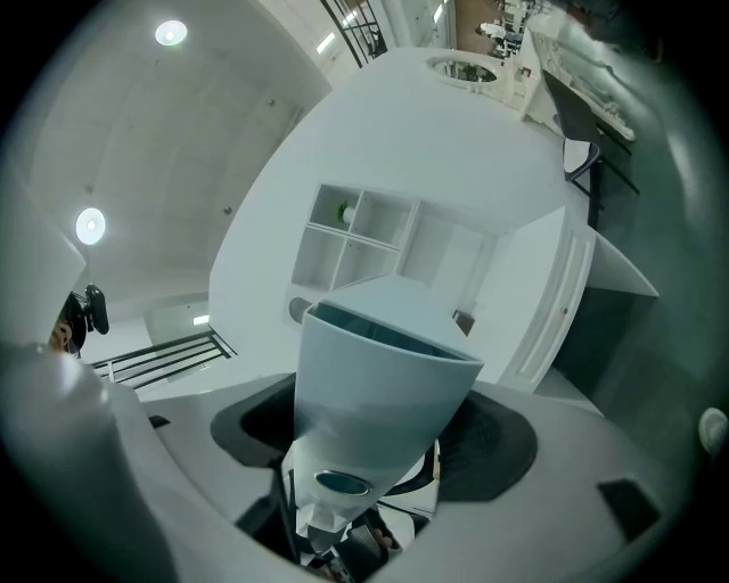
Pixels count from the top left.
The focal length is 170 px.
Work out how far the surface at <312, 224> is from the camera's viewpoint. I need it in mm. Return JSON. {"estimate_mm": 895}
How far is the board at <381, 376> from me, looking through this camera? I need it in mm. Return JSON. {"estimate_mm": 62}
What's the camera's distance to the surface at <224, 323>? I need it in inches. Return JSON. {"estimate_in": 65.9}
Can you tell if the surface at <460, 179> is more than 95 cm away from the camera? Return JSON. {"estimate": false}
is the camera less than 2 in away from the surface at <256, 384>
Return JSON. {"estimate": false}
